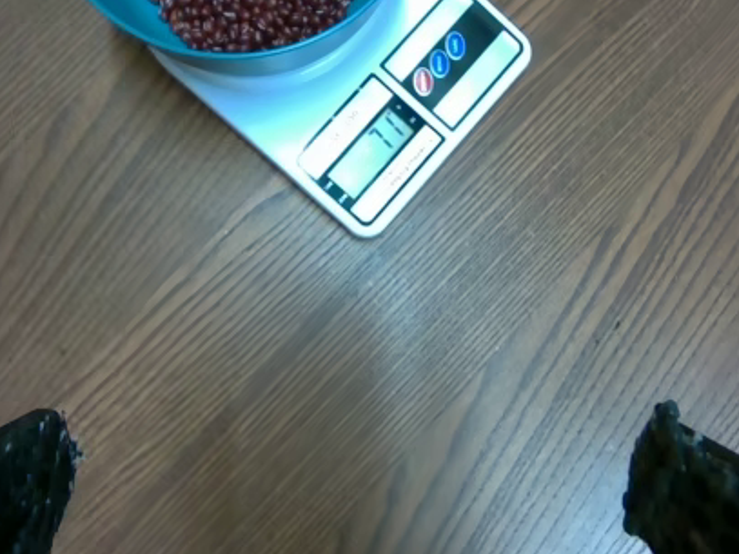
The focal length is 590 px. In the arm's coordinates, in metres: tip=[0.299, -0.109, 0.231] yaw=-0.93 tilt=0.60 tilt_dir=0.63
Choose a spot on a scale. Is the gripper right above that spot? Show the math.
Scale: pixel (360, 118)
Spot straight below the gripper: (353, 359)
Error right in the picture ≈ 0.002 m
Error up in the picture ≈ 0.132 m
Picture right, in the arm's axes = (cos(yaw), sin(yaw)) = (cos(-0.93), sin(-0.93)) = (0.598, -0.802)
Picture up, in the arm's axes = (-sin(yaw), cos(yaw)) = (0.802, 0.598)
Move = error right × picture right + error up × picture up = 0.002 × (0.598, -0.802) + 0.132 × (0.802, 0.598) = (0.107, 0.077) m
New position = tip + move = (0.299, -0.109) + (0.107, 0.077) = (0.406, -0.032) m
Distance to move = √(0.107² + 0.077²) = 0.132 m
Lined up (within 0.02 m)? 0.132 ≥ 0.02, so no
